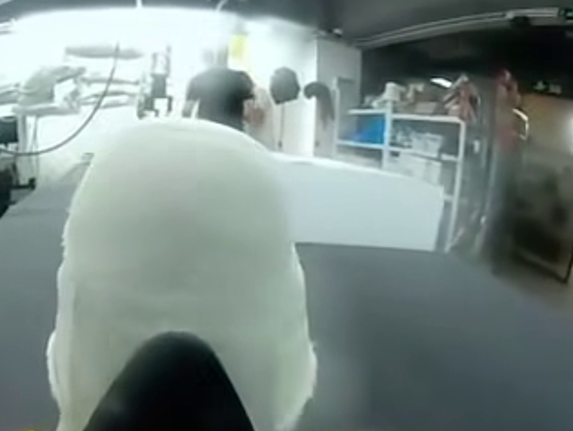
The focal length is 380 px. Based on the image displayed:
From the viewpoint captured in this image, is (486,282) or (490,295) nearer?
(490,295)

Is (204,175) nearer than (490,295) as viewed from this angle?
Yes

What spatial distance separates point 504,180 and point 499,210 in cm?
26.9

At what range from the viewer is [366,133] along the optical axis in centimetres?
476.0

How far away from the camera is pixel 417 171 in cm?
374.4

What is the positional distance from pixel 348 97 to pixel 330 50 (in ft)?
2.317

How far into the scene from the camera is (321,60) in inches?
198.18

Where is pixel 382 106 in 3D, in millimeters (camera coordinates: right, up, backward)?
(1174, 1304, -4334)

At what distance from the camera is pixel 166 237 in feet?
0.247

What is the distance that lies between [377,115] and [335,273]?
4.476 m

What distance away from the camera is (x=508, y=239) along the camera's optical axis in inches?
130.27

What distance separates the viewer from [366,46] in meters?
5.013

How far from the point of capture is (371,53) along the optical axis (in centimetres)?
523.4

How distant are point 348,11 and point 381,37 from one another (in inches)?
20.22

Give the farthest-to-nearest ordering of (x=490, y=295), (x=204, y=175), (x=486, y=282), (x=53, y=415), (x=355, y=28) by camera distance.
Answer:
1. (x=355, y=28)
2. (x=486, y=282)
3. (x=490, y=295)
4. (x=53, y=415)
5. (x=204, y=175)

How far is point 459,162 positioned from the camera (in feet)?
10.773

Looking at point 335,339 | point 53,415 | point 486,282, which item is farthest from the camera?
point 486,282

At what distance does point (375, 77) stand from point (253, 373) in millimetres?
5717

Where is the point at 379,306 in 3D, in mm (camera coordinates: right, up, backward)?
(80, -72, -311)

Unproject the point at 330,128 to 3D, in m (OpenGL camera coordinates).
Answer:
(0.632, 1.202, -5.192)

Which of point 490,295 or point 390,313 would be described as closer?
point 390,313

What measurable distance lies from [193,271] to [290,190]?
0.387 m

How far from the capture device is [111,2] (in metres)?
3.674
